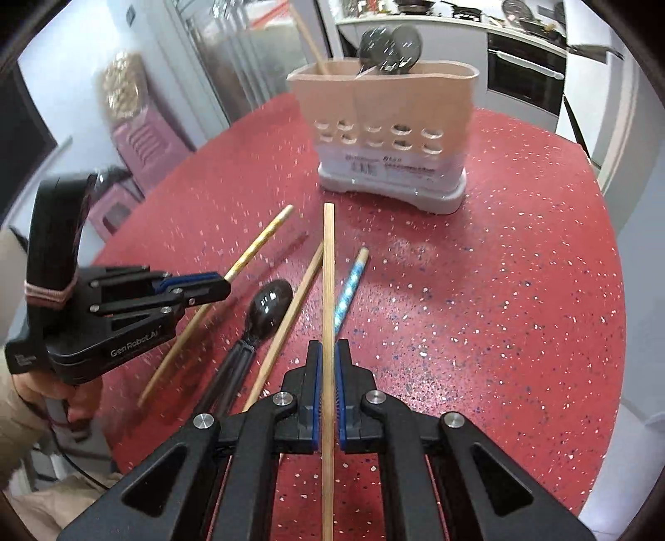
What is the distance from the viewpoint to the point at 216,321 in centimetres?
21.0

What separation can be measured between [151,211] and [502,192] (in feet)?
1.744

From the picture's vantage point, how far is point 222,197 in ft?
1.044

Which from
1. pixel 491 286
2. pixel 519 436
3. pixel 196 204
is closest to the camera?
pixel 519 436

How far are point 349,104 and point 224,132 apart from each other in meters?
0.477

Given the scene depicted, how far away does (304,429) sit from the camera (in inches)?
2.59

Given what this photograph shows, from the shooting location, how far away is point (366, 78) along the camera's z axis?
13.6 centimetres

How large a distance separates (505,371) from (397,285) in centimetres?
10.4

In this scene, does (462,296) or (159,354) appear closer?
(462,296)

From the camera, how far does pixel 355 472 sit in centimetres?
12.7

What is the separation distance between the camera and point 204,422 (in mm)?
61

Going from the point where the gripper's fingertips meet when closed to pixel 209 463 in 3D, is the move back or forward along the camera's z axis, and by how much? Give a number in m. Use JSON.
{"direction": "back", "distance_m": 0.079}

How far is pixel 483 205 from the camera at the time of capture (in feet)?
0.699

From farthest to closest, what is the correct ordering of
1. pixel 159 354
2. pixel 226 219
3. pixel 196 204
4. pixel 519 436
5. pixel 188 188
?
pixel 188 188, pixel 196 204, pixel 226 219, pixel 159 354, pixel 519 436

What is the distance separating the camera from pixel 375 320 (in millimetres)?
180

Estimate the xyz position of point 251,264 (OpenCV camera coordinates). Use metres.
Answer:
(-0.070, -0.018, 0.235)

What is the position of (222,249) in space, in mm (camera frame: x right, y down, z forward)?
(-110, -37, 257)

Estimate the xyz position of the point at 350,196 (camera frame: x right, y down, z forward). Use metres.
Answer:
(0.026, -0.092, 0.256)

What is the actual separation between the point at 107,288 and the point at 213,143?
0.463m

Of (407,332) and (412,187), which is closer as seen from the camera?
(407,332)

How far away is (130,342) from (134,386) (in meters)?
0.146

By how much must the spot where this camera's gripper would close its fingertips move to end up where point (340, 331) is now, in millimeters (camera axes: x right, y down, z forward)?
(10, -3, 52)

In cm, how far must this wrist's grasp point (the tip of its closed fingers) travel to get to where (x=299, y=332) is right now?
6.2

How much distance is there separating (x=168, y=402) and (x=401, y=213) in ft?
0.903

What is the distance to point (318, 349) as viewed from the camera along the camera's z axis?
110mm

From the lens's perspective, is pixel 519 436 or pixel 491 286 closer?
pixel 519 436

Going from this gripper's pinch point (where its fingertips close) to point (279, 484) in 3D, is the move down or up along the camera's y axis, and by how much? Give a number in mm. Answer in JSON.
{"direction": "down", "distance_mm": 96}
